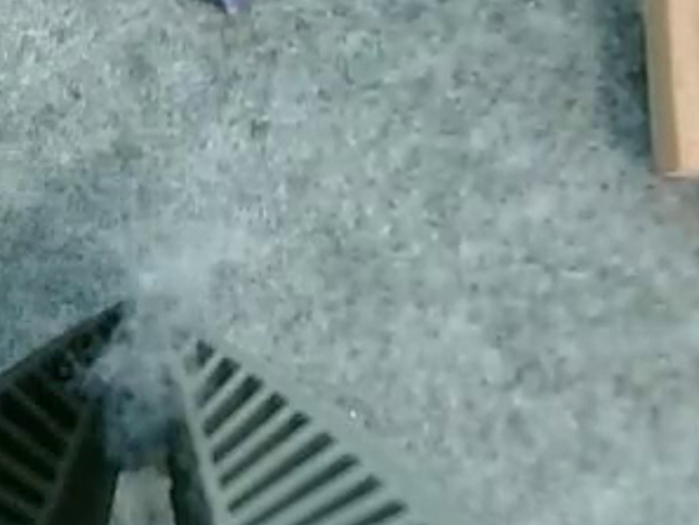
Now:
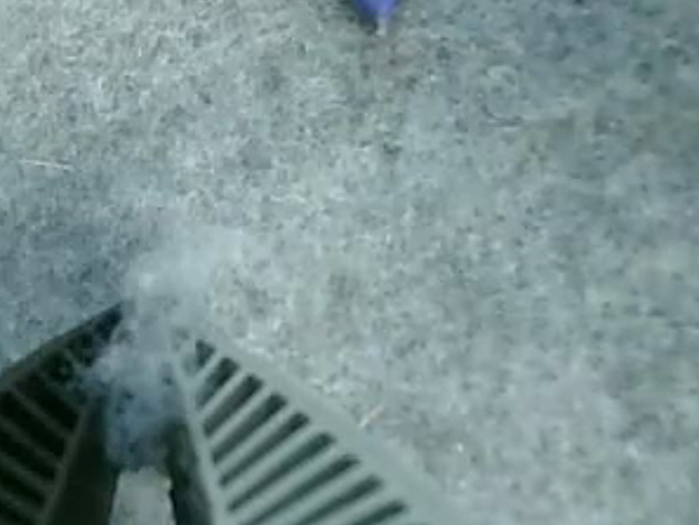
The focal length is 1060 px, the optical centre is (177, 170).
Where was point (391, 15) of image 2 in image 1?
out of view
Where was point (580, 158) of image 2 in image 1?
[442, 115]
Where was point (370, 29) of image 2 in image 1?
[225, 9]
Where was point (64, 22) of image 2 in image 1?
out of view
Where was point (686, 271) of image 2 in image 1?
[554, 216]
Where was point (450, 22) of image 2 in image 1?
out of view
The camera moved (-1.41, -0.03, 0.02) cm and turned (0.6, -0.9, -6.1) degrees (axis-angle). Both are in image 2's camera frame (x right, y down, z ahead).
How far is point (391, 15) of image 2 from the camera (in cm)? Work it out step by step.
Same point in image 1: out of view, so can't triangulate
Depth by eye ~ 13.7 cm
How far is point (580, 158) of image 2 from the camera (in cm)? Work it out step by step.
Same point in image 1: (442, 115)
Lens distortion: small
With the camera's turn undone = (442, 115) rotated by (-0.6, 0.9, 6.1) degrees = (463, 155)
Shift in x = 463 - 580 = -117 px
Pixels from centre = 463 - 177 = 286 px
Depth = (focal length * move right - pixels from centre * move ahead) / shift = (1060 * (-1.41) - 286 * 0.02) / (-117) = (-1494.6 - 5.72) / (-117) = -1500.32 / (-117) = 12.8 cm
